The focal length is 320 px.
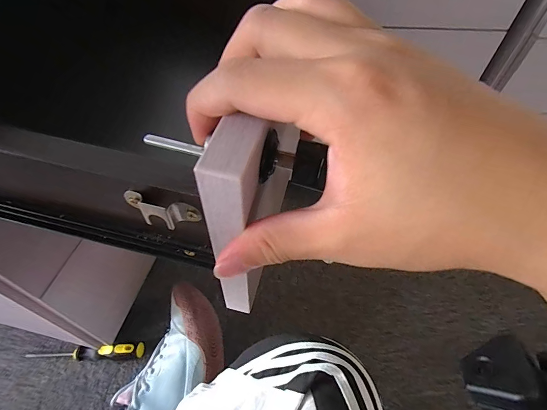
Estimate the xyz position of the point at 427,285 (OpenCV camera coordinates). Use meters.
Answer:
(0.309, 0.161, 0.625)

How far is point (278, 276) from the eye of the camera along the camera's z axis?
63.3 centimetres

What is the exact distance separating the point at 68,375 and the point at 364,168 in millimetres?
624

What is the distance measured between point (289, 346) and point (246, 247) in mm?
276

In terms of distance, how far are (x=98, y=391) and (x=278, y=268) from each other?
356mm

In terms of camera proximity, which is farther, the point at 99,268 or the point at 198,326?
the point at 198,326

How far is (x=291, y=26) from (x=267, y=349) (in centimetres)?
35.6

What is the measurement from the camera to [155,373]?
459 mm

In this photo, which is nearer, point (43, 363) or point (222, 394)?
point (222, 394)

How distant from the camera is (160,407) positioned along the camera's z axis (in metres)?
0.431

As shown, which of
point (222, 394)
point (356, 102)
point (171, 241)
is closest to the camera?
point (356, 102)

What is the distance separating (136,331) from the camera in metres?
0.588

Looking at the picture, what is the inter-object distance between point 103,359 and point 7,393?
14.0cm

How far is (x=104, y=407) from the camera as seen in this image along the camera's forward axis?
1.632 feet

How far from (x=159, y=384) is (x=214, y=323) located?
11.0cm

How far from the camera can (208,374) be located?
45.6cm

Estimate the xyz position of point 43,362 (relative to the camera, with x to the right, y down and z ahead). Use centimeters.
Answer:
(-37.5, 25.8, 53.0)

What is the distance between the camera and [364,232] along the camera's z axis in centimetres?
10.2

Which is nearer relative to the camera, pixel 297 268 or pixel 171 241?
pixel 171 241

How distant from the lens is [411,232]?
0.312ft

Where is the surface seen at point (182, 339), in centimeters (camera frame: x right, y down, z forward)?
(-13.4, 20.0, 47.5)

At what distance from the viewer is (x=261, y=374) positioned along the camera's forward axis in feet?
1.132

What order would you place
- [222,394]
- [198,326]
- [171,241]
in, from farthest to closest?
[198,326]
[222,394]
[171,241]
